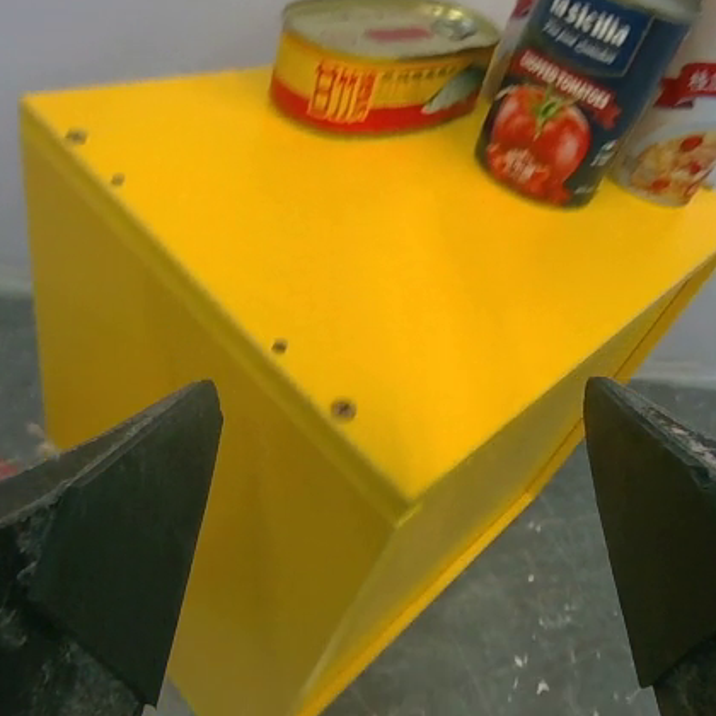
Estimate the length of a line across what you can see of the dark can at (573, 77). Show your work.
Real span ≈ 6.8 cm
Endpoints: (517, 49), (642, 112)
Span in the image = √((642 − 517)² + (112 − 49)²) = 140 px
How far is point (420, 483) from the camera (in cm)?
20.3
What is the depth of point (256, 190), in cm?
28.6
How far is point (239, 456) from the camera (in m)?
0.254
